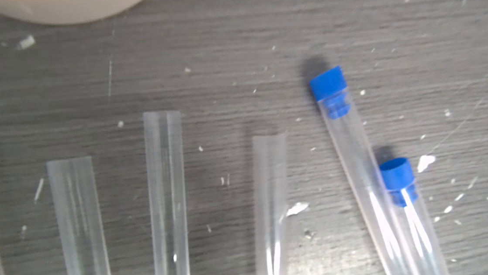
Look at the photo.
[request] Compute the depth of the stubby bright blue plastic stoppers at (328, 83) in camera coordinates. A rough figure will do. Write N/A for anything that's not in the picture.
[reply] 0.14 m.
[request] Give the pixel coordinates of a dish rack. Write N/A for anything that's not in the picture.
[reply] N/A
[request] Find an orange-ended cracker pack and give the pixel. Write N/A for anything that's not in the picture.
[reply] N/A
